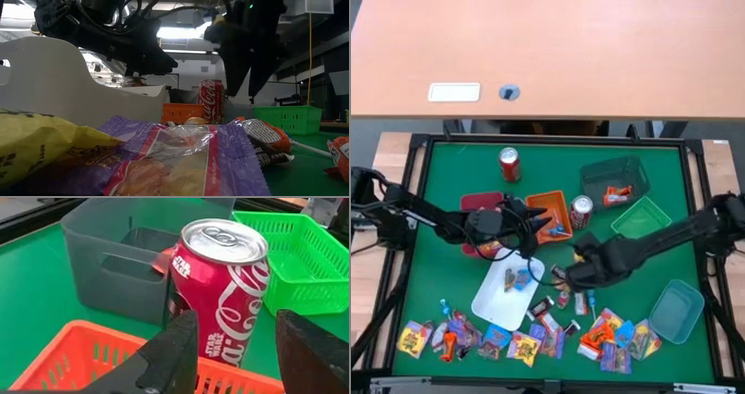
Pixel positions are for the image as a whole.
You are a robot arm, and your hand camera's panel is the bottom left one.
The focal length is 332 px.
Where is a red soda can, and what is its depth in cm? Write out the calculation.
Position in the image: (218, 287)
Opposite edges: (171, 274), (262, 302)
Size in the image = √((262 − 171)² + (302 − 274)²) = 95 px
True size ≈ 5.8 cm
Depth = focal length × true size / size in the image = 332 × 5.8 / 95 = 20.3 cm
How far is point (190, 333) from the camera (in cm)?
8.4
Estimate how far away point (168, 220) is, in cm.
44.9
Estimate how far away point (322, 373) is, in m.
0.070
